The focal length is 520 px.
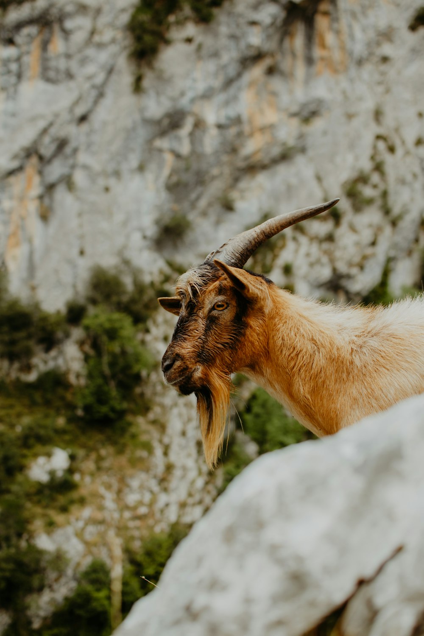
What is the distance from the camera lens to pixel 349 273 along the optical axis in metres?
30.0

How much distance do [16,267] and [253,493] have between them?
94.9 feet

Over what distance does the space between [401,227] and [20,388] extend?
2343 cm

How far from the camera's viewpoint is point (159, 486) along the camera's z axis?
24.2 meters

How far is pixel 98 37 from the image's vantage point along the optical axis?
1163 inches

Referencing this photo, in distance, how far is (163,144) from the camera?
2967cm

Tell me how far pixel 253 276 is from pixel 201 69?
2810 cm

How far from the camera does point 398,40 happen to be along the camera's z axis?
3069 cm

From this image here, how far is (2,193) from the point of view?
28.3m

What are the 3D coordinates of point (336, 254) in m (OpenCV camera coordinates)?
(7.24, -3.71, 30.09)

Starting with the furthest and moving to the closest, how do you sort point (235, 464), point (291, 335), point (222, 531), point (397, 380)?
point (235, 464)
point (291, 335)
point (397, 380)
point (222, 531)

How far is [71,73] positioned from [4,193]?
7727 millimetres

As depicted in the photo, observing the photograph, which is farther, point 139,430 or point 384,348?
point 139,430

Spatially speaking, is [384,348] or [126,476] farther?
[126,476]

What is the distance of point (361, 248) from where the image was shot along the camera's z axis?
99.3 feet

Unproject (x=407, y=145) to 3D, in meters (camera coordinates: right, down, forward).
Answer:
(11.79, -10.44, 31.23)

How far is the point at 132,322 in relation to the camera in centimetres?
2834

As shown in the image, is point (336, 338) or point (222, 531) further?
point (336, 338)

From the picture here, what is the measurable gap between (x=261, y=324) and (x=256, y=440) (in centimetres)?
2007

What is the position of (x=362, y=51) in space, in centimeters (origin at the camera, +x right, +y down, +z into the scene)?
(877, -1553, 3019)

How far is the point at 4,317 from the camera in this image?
2670 cm

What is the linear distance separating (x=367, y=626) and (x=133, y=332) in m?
25.9

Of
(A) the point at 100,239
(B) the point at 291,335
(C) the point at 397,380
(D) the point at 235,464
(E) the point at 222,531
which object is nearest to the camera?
(E) the point at 222,531
